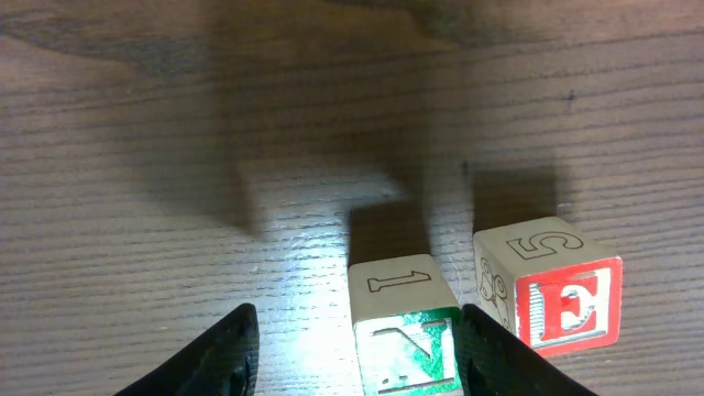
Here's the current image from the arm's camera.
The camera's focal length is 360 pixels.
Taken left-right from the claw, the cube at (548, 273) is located 2in to the right.
